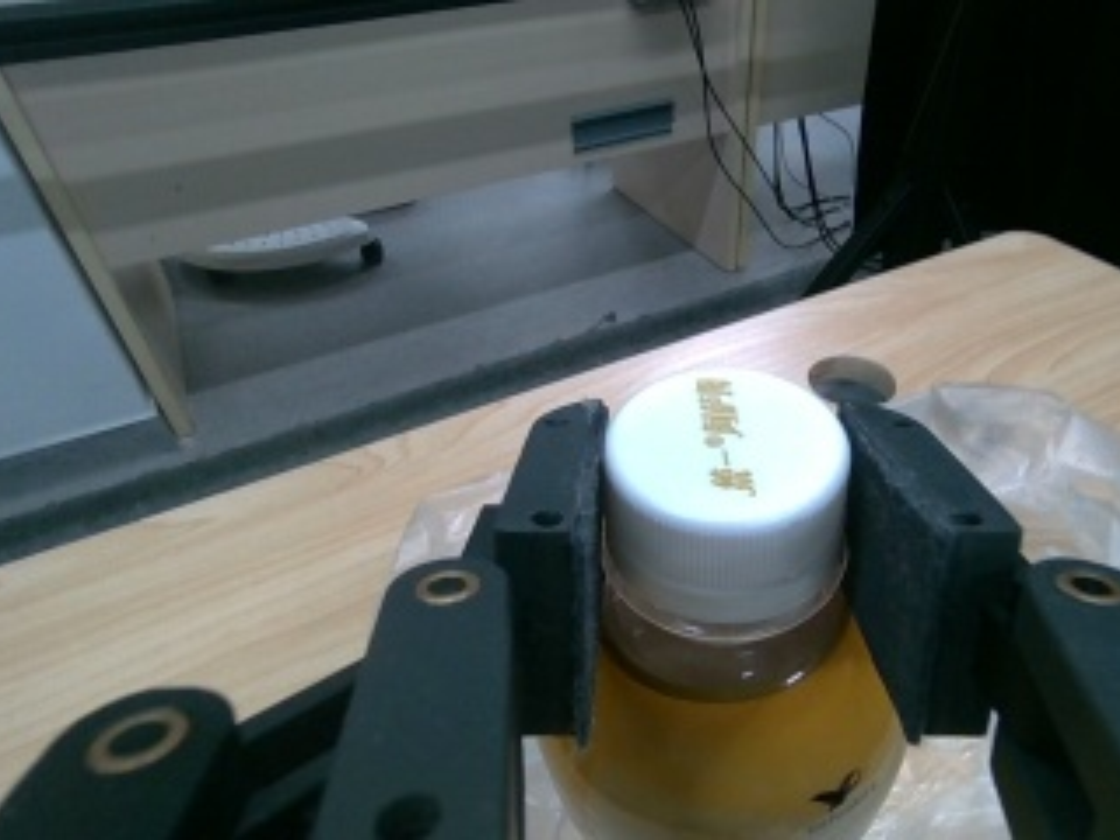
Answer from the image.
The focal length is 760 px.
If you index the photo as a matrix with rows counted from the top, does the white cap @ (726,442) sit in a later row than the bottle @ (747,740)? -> No.
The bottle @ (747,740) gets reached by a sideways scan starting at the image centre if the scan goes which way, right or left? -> Right.
